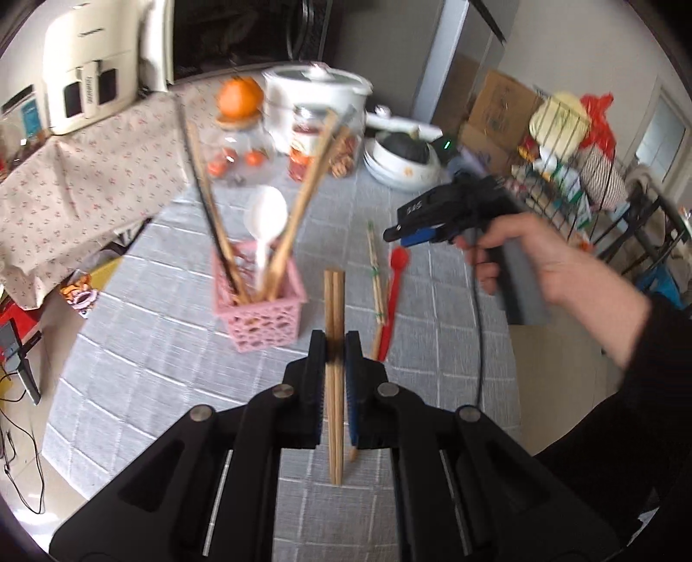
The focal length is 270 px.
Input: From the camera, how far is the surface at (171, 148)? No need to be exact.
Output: Its depth is about 0.50 m.
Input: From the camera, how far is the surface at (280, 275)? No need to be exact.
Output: Its depth is about 0.25 m.
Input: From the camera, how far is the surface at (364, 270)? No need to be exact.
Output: Its depth is about 0.38 m.
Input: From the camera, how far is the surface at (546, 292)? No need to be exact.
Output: Its depth is about 0.18 m.
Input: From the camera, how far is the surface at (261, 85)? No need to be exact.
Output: Its depth is about 0.56 m.
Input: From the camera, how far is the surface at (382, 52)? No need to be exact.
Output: Its depth is about 0.62 m.
